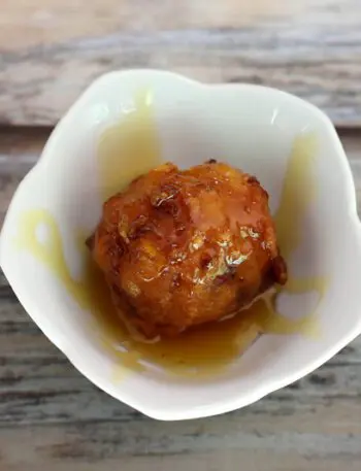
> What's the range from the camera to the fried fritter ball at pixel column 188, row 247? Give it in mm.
Roughly 256 mm
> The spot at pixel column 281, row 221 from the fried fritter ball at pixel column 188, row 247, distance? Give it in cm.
Roughly 4.4 cm
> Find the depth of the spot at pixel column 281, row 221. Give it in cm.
Roughly 29.2 cm
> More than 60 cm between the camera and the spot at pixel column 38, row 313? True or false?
False
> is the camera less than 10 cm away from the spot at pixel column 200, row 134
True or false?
False
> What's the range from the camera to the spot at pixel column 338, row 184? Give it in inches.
Roughly 10.5 in
